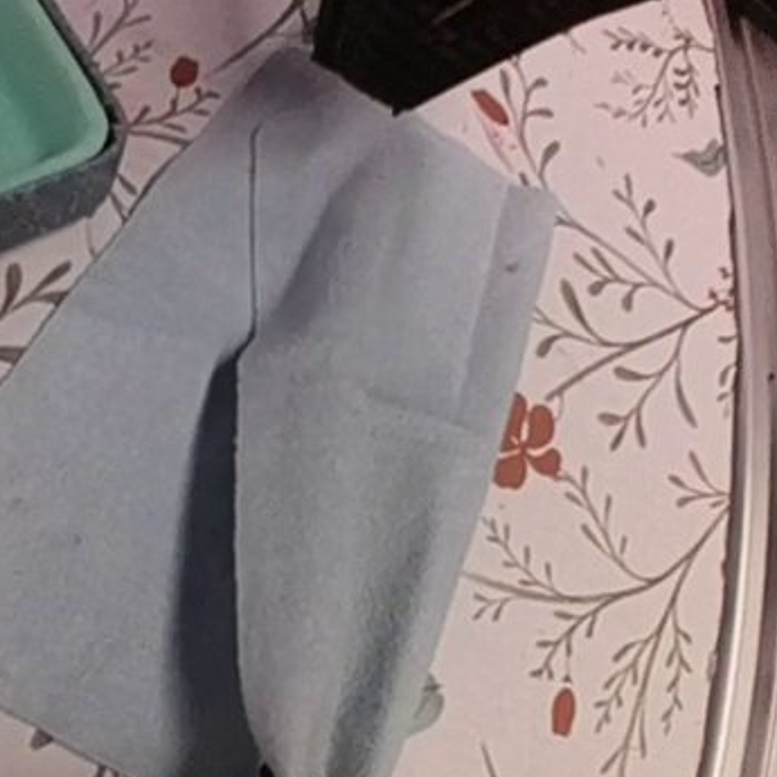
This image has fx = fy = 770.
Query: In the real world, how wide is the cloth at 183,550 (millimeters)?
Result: 75 mm
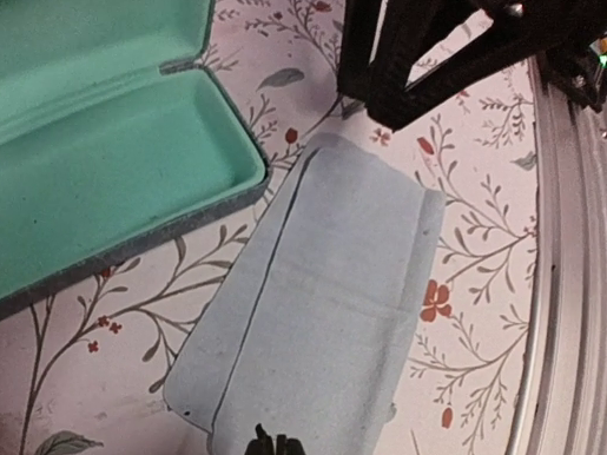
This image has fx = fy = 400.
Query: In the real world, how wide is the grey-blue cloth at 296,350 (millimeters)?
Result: 74 mm
